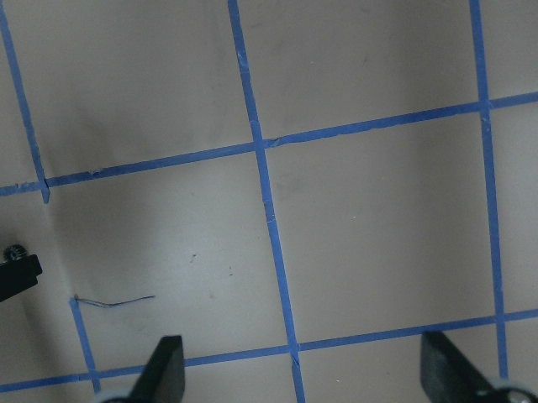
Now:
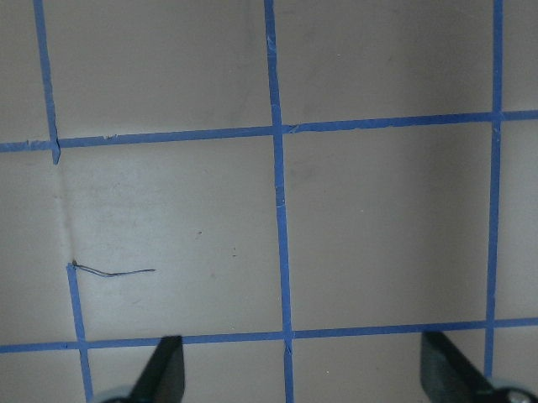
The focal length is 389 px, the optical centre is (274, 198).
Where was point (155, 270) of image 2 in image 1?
[154, 297]
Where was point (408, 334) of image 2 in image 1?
[415, 336]
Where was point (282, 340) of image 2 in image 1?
[288, 354]
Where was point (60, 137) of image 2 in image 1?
[47, 177]
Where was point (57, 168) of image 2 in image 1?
[48, 207]
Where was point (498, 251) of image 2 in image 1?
[501, 243]
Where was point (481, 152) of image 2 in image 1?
[471, 144]
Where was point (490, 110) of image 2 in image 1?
[476, 99]
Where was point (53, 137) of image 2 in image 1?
[40, 177]
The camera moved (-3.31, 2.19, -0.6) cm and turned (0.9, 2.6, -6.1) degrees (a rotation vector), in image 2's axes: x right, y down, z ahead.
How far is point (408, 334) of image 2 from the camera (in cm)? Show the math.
Match in image 1: (415, 336)
Lens distortion: small
Without the rotation = (415, 336) rotated by (-0.9, -2.6, 6.1) degrees = (381, 354)
Disparity in x = 381 - 408 = -27 px
Pixels from centre = 381 - 274 = 107 px
Depth = (focal length * move right - pixels from centre * move ahead) / disparity = (389 * (-3.31) - 107 * (-0.6)) / (-27) = (-1287.59 - (-64.2)) / (-27) = -1223.39 / (-27) = 45.3 cm
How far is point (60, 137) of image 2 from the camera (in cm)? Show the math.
Match in image 1: (47, 177)
Lens distortion: small
Without the rotation = (47, 177) rotated by (-0.9, -2.6, 6.1) degrees = (26, 157)
Disparity in x = 26 - 60 = -34 px
Pixels from centre = 26 - 274 = -248 px
Depth = (focal length * move right - pixels from centre * move ahead) / disparity = (389 * (-3.31) - (-248) * (-0.6)) / (-34) = (-1287.59 - 148.8) / (-34) = -1436.39 / (-34) = 42.2 cm
